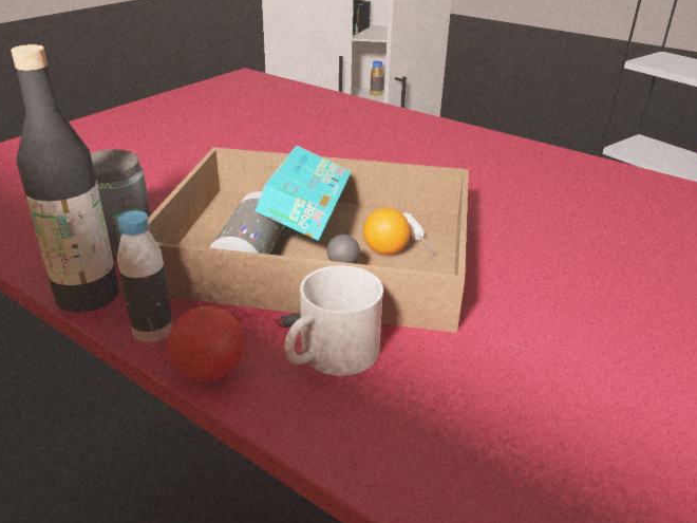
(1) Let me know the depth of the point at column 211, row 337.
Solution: About 63.1 centimetres
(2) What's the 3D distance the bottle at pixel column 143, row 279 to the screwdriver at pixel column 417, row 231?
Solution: About 39.5 centimetres
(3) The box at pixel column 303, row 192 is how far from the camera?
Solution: About 83.6 centimetres
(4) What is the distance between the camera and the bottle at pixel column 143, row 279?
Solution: About 67.7 centimetres
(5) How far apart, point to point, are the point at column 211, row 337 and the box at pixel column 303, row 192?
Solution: About 27.4 centimetres
